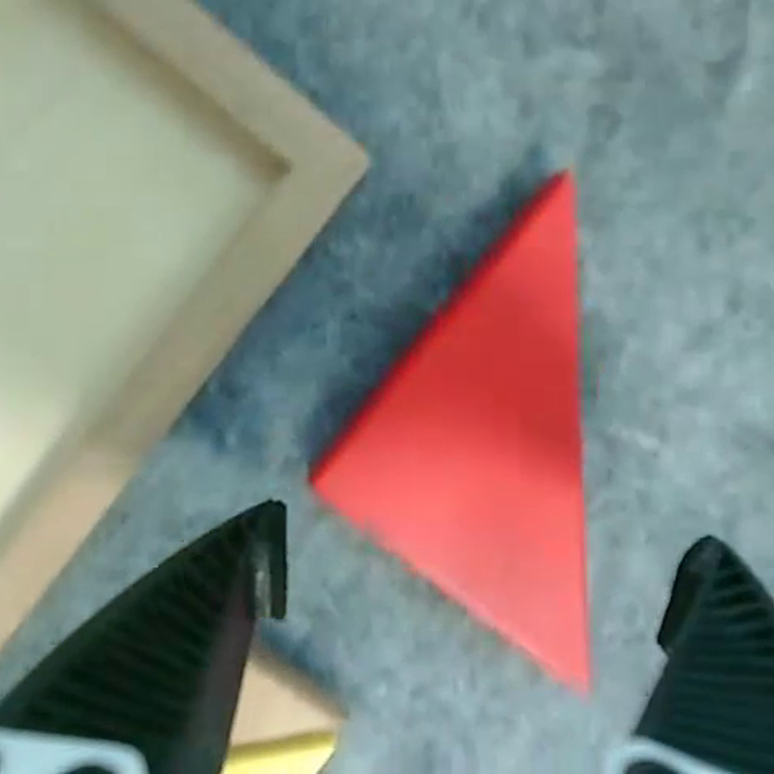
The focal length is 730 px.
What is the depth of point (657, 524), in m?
0.14
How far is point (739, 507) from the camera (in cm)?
14.1
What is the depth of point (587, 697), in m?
0.15
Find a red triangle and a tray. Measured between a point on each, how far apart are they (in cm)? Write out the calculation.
Red triangle: pixel (492, 437), depth ~ 12.6 cm
Tray: pixel (183, 347), depth ~ 12.0 cm
Difference in the image plane ~ 5.5 cm
Depth difference = 12.6 - 12.0 = 0.6 cm
Straight-line distance = sqrt(difference in the image plane**2 + depth difference**2) = sqrt(5.5**2 + 0.6**2) = 5.5 cm
